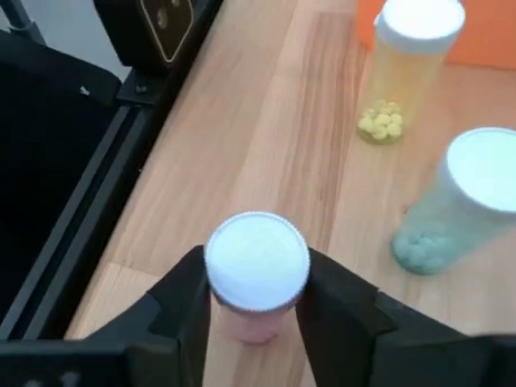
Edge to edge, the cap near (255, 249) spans 0.025 meters.
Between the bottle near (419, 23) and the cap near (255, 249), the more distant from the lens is the bottle.
